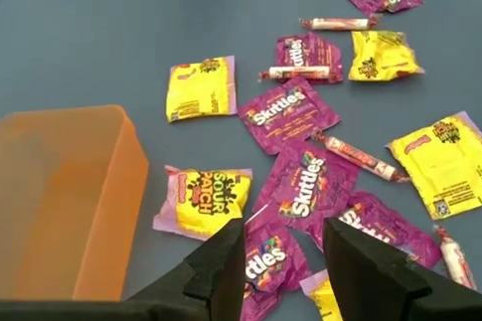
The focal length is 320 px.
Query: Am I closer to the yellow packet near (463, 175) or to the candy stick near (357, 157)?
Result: candy stick
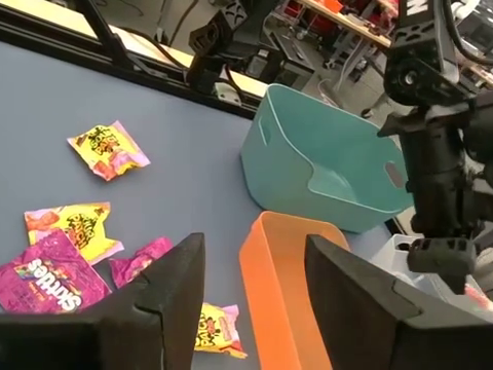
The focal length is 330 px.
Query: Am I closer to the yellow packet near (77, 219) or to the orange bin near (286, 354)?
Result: orange bin
